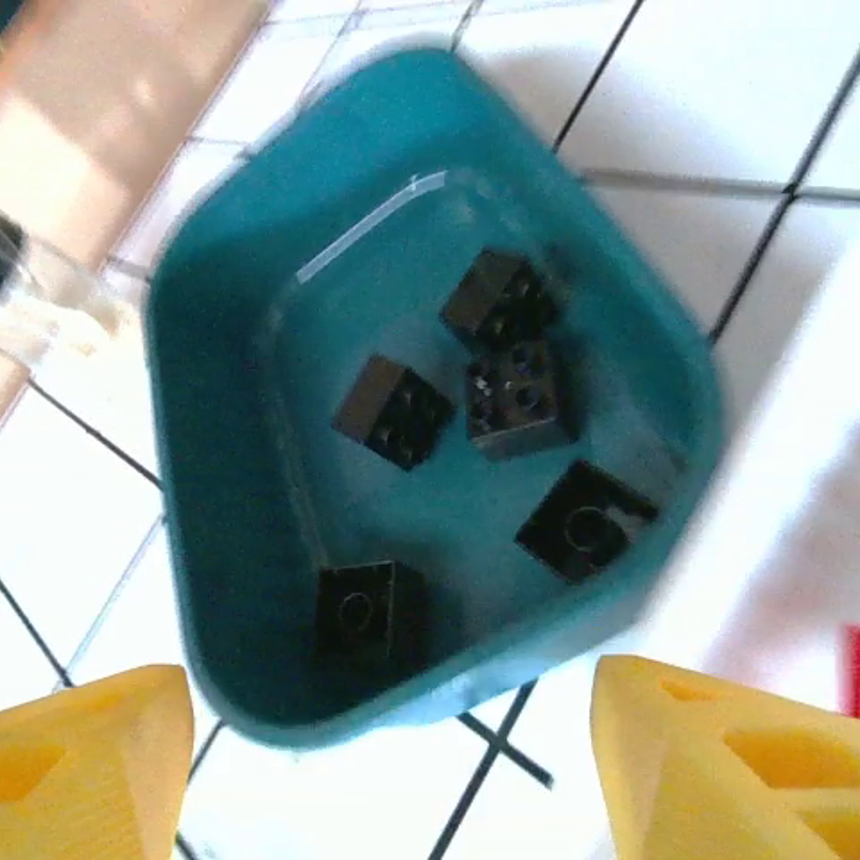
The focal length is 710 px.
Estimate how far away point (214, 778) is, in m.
0.26
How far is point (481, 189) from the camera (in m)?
0.30
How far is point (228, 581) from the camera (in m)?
0.23
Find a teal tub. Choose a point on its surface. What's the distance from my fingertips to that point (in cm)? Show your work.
Where the fingertips would meet: at (387, 698), depth: about 9.3 cm
Teal tub: at (323, 260), depth: about 34.2 cm
Forward = object depth - fingertip depth = 34.2 - 9.3 = 24.9 cm
Right of the fingertips: about -2.6 cm
Down from the fingertips: about -12.0 cm
Straight-line distance = sqrt(forward^2 + right^2 + down^2) = sqrt(24.9^2 + (-2.6)^2 + (-12.0)^2) = 27.8 cm
